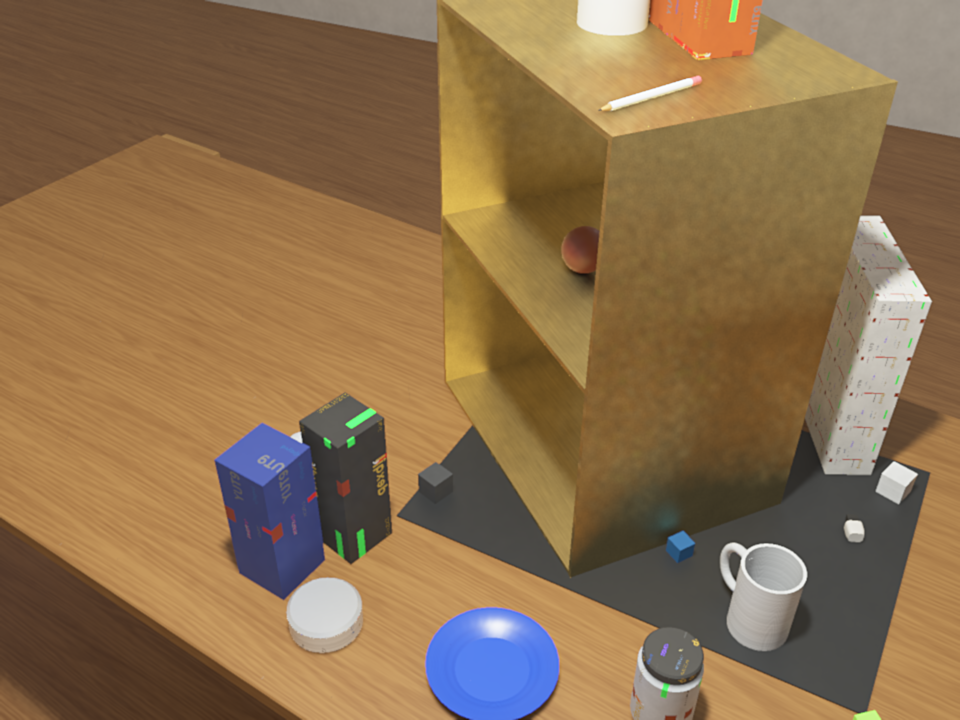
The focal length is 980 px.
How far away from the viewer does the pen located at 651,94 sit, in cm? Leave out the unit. 89.6
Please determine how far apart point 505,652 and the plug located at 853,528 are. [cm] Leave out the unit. 47.5
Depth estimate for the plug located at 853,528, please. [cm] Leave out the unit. 123.1
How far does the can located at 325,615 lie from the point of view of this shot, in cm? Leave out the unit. 110.4
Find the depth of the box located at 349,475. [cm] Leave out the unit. 112.4
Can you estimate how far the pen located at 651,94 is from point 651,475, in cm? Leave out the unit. 45.0
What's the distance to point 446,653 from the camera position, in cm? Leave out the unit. 109.4
